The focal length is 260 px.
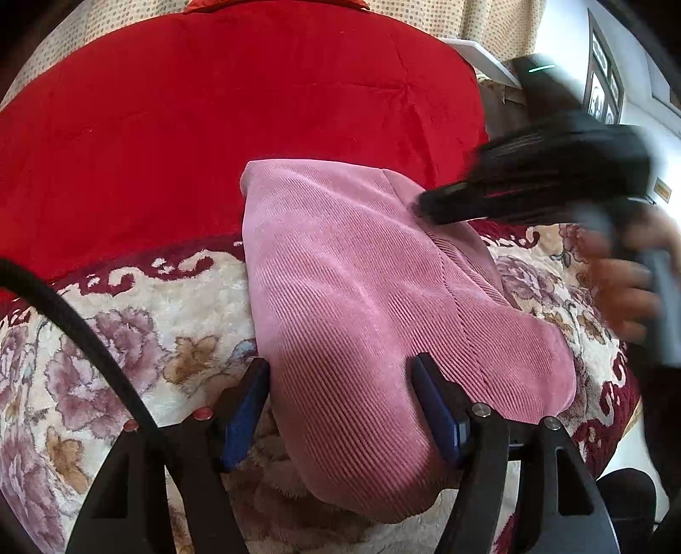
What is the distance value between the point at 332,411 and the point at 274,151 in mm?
369

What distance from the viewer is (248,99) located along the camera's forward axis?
31.1 cm

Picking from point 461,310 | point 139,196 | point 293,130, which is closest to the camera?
point 461,310

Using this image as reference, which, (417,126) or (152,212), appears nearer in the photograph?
(152,212)

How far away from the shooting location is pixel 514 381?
0.10 meters

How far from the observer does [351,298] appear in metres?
0.12

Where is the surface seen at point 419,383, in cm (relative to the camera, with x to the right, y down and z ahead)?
(3.2, 3.6, 9.8)

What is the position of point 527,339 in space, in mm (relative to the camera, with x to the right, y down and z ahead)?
(110, 27, 121)

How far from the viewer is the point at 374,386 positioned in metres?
0.09

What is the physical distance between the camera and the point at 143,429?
0.06m

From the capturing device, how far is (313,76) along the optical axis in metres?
0.33

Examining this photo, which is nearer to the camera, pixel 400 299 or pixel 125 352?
pixel 400 299

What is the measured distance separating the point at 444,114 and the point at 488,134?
10.63 inches

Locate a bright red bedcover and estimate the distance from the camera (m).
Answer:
[213,128], 0.302 m

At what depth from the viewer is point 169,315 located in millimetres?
198

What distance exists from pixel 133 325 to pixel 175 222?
0.598 feet

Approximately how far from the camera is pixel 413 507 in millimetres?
70

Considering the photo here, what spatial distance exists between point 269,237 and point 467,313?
0.12 m
